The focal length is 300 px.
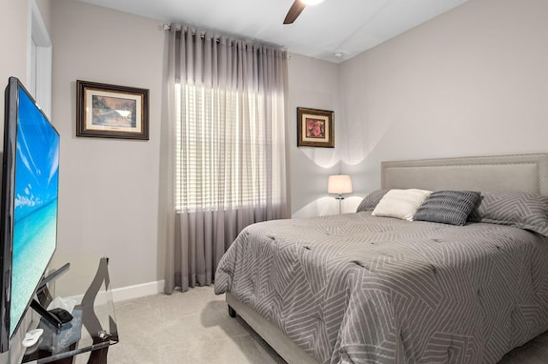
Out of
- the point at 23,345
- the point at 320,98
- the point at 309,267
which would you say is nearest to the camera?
the point at 23,345

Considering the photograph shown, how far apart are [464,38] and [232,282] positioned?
298 cm

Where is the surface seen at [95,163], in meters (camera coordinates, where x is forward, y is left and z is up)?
(2.69, 1.60, 0.17)

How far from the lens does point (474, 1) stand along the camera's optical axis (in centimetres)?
275

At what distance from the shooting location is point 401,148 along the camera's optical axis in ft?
11.2

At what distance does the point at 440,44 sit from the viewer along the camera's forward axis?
119 inches

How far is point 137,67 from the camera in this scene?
287 cm

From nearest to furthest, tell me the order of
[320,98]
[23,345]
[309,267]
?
[23,345]
[309,267]
[320,98]

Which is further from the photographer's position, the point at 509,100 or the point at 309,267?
the point at 509,100

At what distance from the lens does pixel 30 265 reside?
952mm

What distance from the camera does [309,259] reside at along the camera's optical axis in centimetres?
159

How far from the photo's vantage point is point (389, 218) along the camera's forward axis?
264 cm

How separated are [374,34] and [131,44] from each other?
2543mm

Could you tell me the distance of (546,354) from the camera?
190 centimetres

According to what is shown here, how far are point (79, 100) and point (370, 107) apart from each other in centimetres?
311

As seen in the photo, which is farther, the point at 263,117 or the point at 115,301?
the point at 263,117

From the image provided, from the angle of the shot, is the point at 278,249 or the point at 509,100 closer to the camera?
the point at 278,249

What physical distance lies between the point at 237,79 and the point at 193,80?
19.3 inches

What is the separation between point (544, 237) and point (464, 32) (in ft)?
6.25

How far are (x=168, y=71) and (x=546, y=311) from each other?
11.5 feet

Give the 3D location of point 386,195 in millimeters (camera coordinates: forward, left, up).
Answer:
(2878, -1052, -128)

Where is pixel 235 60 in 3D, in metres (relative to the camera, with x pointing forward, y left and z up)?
(3.28, 0.42, 1.32)

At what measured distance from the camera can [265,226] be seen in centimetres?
223
